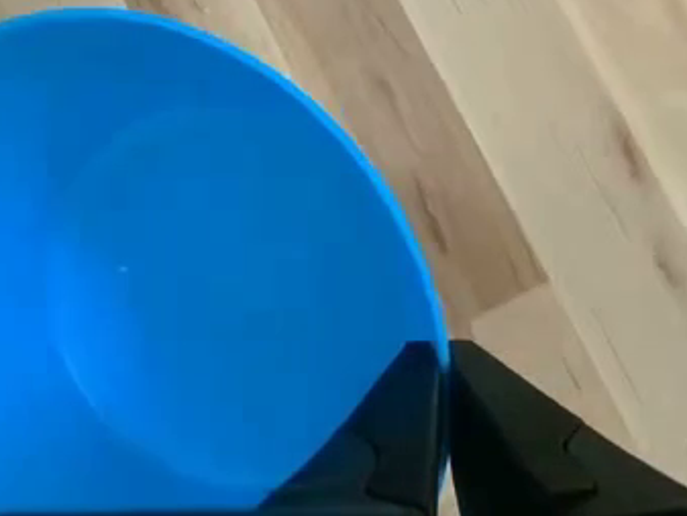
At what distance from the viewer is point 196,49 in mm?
113

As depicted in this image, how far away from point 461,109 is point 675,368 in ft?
0.354

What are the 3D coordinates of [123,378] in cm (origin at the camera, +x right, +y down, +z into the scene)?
(-5.2, 2.9, 16.1)

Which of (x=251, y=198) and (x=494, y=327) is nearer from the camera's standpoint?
(x=251, y=198)

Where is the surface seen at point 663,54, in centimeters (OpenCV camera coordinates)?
(10.1, -6.5, 20.1)

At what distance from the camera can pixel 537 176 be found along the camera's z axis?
212 millimetres

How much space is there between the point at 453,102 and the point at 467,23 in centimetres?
2.7

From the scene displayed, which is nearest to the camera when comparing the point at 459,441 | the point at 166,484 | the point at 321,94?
the point at 459,441

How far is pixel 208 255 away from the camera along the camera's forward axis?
14.8cm

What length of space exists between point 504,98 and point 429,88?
0.084 ft

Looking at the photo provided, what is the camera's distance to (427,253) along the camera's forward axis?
22.2 centimetres

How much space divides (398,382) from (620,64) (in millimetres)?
164

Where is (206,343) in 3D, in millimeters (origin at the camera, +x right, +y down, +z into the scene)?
(-31, 19, 153)

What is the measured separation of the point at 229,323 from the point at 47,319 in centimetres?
4.6

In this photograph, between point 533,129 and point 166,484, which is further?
point 533,129

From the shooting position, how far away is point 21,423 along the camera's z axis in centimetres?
15.5

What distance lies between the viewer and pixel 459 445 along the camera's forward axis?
0.288 feet

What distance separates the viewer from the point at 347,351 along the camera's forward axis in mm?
139

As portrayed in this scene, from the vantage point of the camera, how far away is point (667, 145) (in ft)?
0.661

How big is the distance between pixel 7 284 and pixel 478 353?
11.2cm

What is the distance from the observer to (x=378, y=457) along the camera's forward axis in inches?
2.59

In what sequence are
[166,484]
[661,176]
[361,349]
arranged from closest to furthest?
[361,349], [166,484], [661,176]

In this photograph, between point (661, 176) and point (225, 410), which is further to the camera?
point (661, 176)
